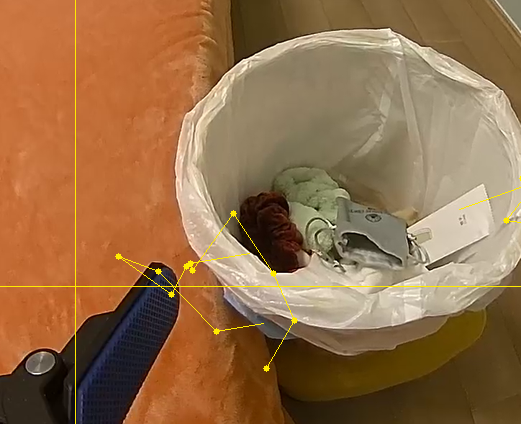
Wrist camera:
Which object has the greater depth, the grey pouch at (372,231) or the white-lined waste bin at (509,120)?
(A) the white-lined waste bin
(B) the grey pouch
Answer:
(B)
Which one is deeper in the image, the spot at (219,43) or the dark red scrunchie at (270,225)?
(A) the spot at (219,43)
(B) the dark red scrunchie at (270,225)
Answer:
(A)
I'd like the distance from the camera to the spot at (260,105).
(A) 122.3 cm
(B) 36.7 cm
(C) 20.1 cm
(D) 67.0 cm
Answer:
(B)
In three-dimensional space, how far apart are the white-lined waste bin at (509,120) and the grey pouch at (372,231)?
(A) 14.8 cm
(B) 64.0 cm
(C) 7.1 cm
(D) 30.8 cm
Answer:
(A)
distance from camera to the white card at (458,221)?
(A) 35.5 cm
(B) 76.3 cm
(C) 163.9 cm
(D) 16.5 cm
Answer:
(A)
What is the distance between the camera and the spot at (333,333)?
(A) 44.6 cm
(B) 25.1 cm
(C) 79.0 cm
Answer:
(B)
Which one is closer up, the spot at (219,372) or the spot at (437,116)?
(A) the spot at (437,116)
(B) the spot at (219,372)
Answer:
(B)
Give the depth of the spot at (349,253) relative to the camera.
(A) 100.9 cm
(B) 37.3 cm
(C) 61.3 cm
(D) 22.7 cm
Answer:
(B)
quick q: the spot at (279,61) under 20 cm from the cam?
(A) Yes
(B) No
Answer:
(B)
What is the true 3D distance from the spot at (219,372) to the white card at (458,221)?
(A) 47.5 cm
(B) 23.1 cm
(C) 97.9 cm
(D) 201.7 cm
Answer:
(B)
